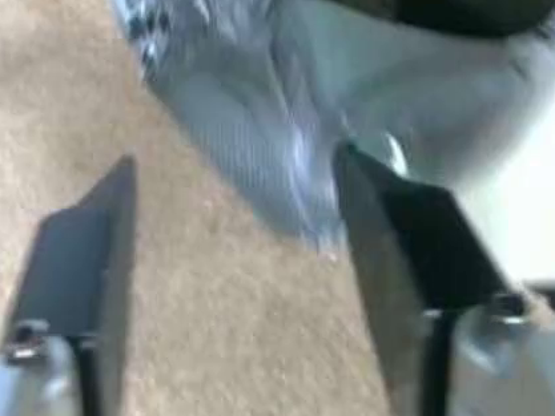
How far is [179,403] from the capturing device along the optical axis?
1.367 ft

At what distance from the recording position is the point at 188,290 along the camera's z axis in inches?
18.82

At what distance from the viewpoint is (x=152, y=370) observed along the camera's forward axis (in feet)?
1.413

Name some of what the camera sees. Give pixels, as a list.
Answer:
- film (216, 43)

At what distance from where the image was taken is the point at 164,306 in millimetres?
465

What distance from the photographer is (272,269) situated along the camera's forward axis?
1.651 ft

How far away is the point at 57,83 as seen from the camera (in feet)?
1.903
